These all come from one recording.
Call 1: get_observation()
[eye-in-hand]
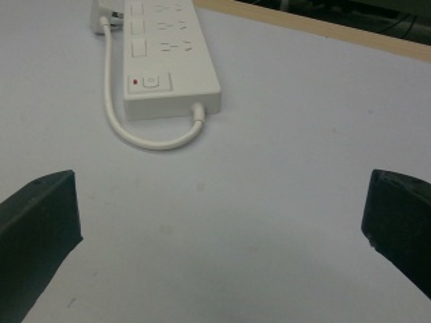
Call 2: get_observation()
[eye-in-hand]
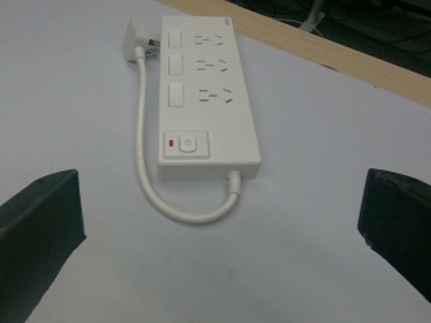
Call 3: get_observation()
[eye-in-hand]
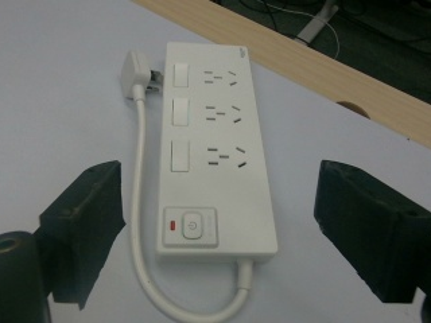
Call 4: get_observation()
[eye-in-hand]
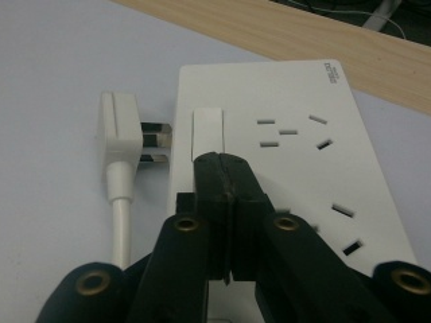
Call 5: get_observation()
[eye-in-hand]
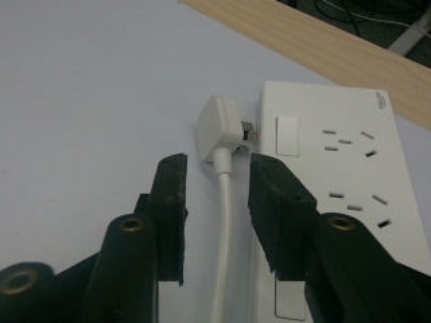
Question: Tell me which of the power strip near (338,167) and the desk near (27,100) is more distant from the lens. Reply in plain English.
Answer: That's the desk.

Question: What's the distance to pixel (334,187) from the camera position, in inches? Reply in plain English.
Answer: 6.7 inches, roughly.

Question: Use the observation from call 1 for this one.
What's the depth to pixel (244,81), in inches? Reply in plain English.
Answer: 12.1 inches.

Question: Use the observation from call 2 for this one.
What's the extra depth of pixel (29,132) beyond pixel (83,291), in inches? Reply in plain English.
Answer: Around 2.6 inches deeper.

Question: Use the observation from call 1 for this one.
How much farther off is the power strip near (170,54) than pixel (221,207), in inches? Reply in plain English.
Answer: 2.9 inches.

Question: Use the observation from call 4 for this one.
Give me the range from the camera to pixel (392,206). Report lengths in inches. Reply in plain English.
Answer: Around 4.4 inches.

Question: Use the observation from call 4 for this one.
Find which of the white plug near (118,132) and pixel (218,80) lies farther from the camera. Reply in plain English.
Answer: Pixel (218,80) sits farther back.

